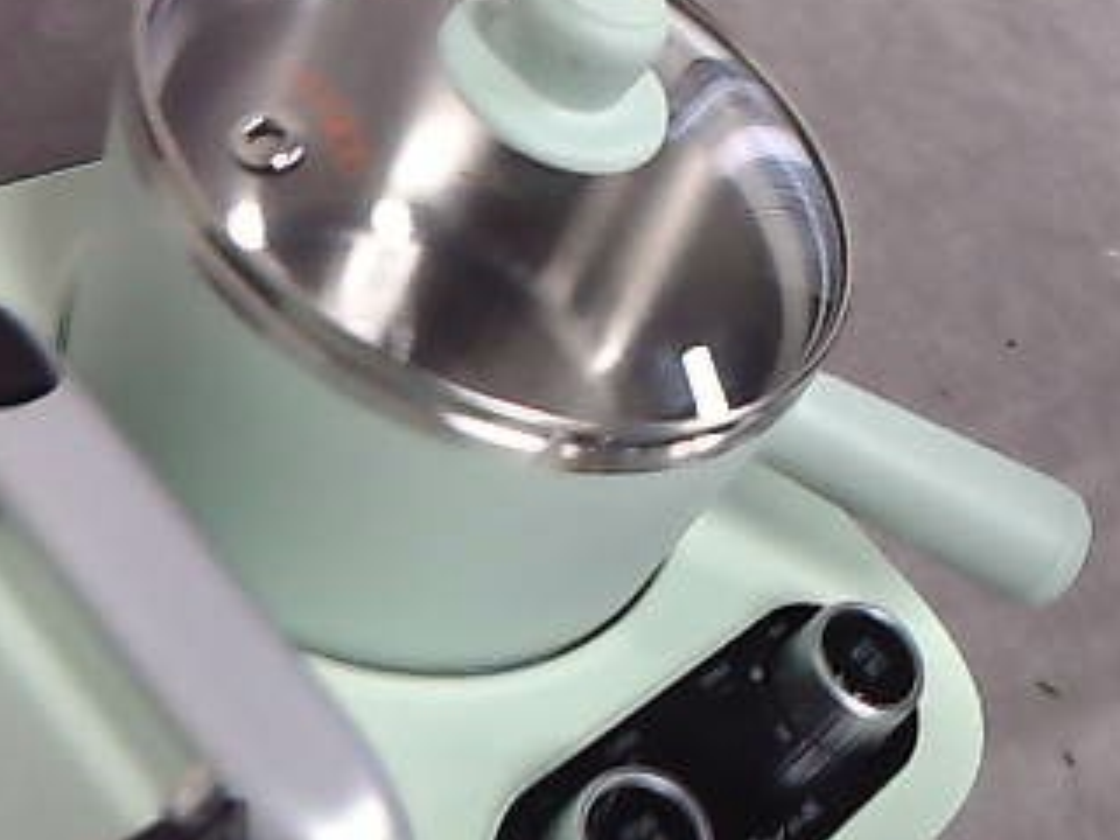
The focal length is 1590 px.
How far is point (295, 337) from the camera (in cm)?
27.7
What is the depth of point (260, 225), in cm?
28.4
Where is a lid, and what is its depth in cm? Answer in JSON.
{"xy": [467, 155], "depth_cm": 30.7}
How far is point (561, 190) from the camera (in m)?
0.31
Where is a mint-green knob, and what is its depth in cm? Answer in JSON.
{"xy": [554, 57], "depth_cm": 30.5}
